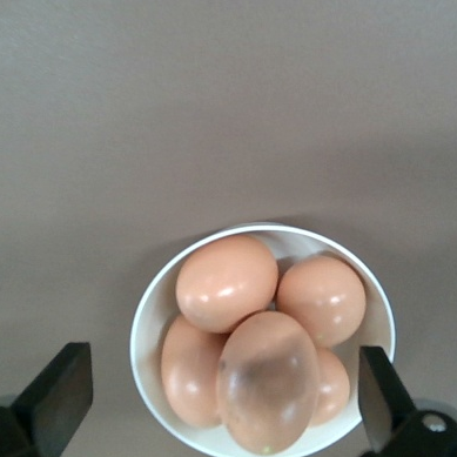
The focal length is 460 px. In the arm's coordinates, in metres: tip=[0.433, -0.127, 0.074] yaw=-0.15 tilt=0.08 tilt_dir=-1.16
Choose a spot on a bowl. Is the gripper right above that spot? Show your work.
Bowl: pixel (291, 243)
Going straight down, the gripper lands at: (229, 315)
Offset right in the picture ≈ 0.031 m
Offset up in the picture ≈ 0.022 m
Picture right, in the arm's axes = (cos(yaw), sin(yaw)) = (cos(-0.15), sin(-0.15)) = (0.989, -0.149)
Picture up, in the arm's axes = (-sin(yaw), cos(yaw)) = (0.149, 0.989)
Move = offset right × picture right + offset up × picture up = 0.031 × (0.989, -0.149) + 0.022 × (0.149, 0.989) = (0.034, 0.017) m
Goal = tip + move = (0.433, -0.127) + (0.034, 0.017) = (0.467, -0.110) m
Distance to move = √(0.034² + 0.017²) = 0.038 m
Lined up (within 0.02 m)? 0.038 ≥ 0.02, so no
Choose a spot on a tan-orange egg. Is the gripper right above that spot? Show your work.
Tan-orange egg: pixel (320, 293)
Going straight down, the gripper lands at: (229, 315)
Offset right in the picture ≈ 0.041 m
Offset up in the picture ≈ 0.006 m
Picture right, in the arm's axes = (cos(yaw), sin(yaw)) = (cos(-0.15), sin(-0.15)) = (0.989, -0.149)
Picture up, in the arm's axes = (-sin(yaw), cos(yaw)) = (0.149, 0.989)
Move = offset right × picture right + offset up × picture up = 0.041 × (0.989, -0.149) + 0.006 × (0.149, 0.989) = (0.041, 0.000) m
Goal = tip + move = (0.433, -0.127) + (0.041, 0.000) = (0.474, -0.127) m
Distance to move = √(0.041² + 0.000²) = 0.041 m
Lined up (within 0.02 m)? 0.041 ≥ 0.02, so no
